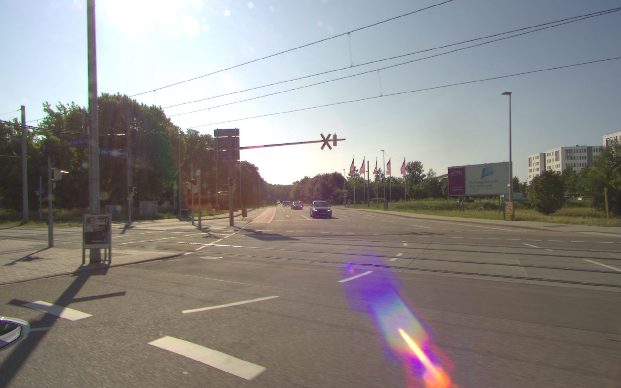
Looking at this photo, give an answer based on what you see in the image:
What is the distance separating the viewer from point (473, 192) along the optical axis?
43.5 m

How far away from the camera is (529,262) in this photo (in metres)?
8.36

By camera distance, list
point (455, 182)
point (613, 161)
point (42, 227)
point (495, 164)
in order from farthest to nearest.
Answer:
1. point (613, 161)
2. point (455, 182)
3. point (495, 164)
4. point (42, 227)

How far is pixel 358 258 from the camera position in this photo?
9183mm

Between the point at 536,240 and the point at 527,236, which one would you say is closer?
the point at 536,240

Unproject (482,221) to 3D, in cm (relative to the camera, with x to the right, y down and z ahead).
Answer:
(1228, 153, 2272)

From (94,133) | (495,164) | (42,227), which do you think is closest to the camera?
(94,133)

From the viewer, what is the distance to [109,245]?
339 inches

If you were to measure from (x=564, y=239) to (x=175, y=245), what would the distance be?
1554 cm

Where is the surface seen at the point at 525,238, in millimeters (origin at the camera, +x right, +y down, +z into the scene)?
(9035, 1566, 13398)

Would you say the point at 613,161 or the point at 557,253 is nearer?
the point at 557,253

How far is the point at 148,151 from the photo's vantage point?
161 ft

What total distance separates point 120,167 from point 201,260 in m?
50.8

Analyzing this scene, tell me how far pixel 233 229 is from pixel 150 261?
10.1 meters

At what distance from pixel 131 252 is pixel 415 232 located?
1256 cm

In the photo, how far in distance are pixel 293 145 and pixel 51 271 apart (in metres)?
16.8

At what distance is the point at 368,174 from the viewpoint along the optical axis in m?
63.8

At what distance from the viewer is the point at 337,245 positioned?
1197cm

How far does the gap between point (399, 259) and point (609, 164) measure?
68.0 m

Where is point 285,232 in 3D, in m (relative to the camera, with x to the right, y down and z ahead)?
(-1.40, 1.68, 17.09)

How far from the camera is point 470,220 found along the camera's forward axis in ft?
79.9

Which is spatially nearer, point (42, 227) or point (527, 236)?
point (527, 236)

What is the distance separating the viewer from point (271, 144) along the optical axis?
73.2 ft
